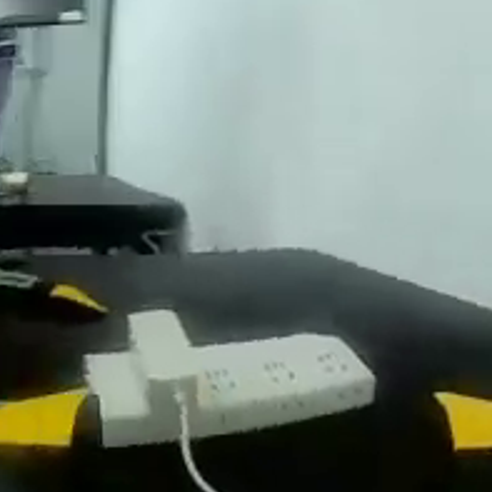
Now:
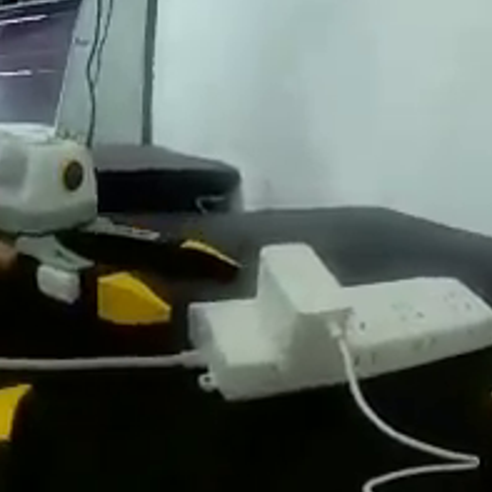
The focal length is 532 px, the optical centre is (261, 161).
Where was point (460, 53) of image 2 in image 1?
[385, 98]
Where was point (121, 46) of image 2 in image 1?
[76, 75]
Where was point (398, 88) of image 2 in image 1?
[328, 130]
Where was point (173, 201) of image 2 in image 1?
[117, 235]
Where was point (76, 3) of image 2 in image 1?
[12, 50]
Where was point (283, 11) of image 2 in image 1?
[225, 48]
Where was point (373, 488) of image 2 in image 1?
out of view
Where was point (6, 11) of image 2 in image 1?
out of view
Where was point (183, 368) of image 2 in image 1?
hidden
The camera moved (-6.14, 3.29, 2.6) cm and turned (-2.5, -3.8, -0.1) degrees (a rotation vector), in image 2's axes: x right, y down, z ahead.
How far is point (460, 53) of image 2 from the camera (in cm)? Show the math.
Match in image 1: (385, 98)
Lens distortion: too large to triangulate
Depth by eye ~ 78.5 cm
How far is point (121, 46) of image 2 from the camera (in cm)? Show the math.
Match in image 1: (76, 75)
Lens distortion: too large to triangulate
Depth by eye ~ 271.5 cm
